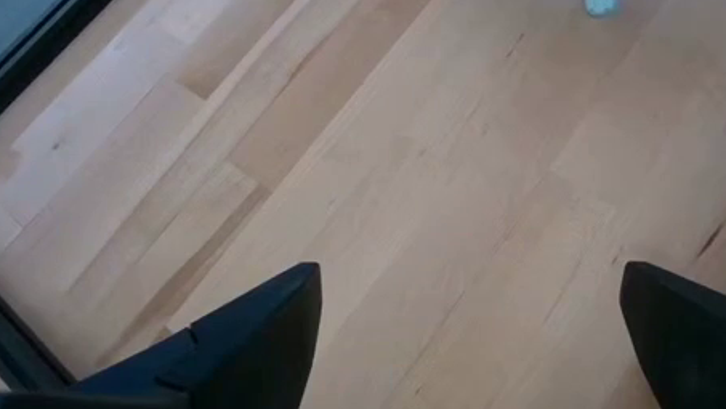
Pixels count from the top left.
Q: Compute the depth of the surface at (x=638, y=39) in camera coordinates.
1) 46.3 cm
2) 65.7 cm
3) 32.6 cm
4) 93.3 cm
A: 3
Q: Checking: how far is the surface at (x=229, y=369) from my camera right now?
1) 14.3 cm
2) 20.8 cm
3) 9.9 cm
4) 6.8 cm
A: 4
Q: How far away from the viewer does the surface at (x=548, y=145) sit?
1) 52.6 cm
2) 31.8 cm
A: 2
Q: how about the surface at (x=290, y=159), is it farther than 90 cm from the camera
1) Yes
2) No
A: 2
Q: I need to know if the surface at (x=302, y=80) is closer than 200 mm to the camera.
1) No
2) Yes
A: 1
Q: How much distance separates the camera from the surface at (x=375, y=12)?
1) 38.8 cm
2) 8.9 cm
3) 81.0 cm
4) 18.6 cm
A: 1
